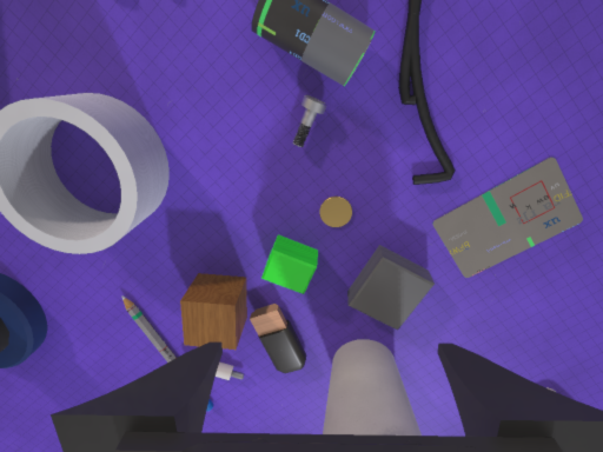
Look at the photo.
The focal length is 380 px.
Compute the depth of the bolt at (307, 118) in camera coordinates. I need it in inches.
The depth is 9 in.
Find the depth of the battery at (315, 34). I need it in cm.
The battery at (315, 34) sits about 20 cm away.
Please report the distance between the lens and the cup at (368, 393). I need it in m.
Close to 0.25 m.
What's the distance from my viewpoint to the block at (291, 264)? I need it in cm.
26 cm from the camera.
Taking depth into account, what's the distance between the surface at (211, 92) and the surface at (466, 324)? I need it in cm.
roughly 25 cm
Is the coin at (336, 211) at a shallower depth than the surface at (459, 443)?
no
